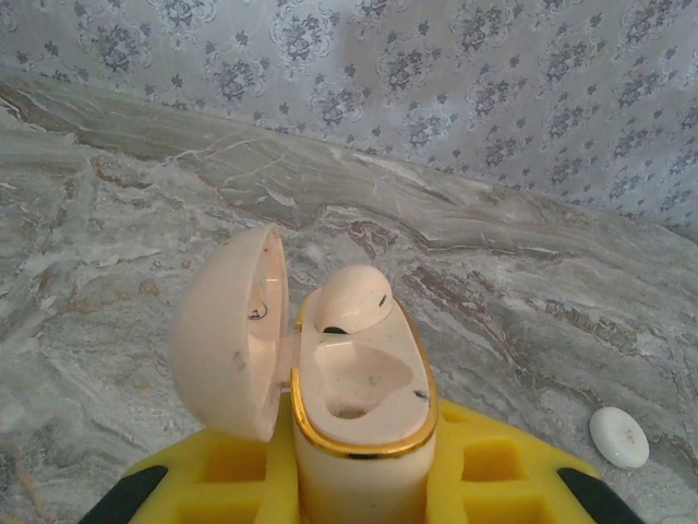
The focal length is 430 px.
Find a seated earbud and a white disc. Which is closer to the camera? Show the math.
Seated earbud: at (354, 300), depth ≈ 7.6 cm
White disc: at (618, 437), depth ≈ 35.4 cm
Comparison: 7.6 < 35.4
Answer: seated earbud
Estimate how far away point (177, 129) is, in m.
0.423
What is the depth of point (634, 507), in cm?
33.5
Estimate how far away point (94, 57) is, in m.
0.424
